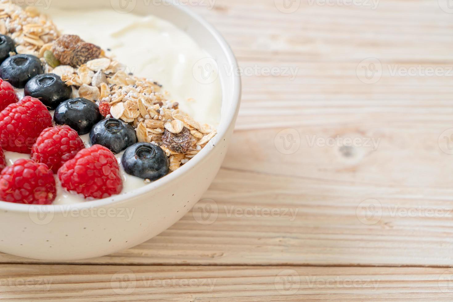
narrower than 2 inches, the raspberry at pixel (92, 173)? yes
For this image, determine the depth of the dried fruit piece at pixel (84, 54). Answer in inches. No need to be exact. Number only. 11
Depth to the raspberry at pixel (92, 173), please. Answer in inches. No need to be exact. Number only. 9
From the raspberry at pixel (92, 173), how far is the dried fruit piece at pixel (84, 54)? Answer in inches. No need to be exact. Number only. 3
Before the grasp: does the blueberry at pixel (145, 161) fit within a 1.4 inches grip aperture? yes
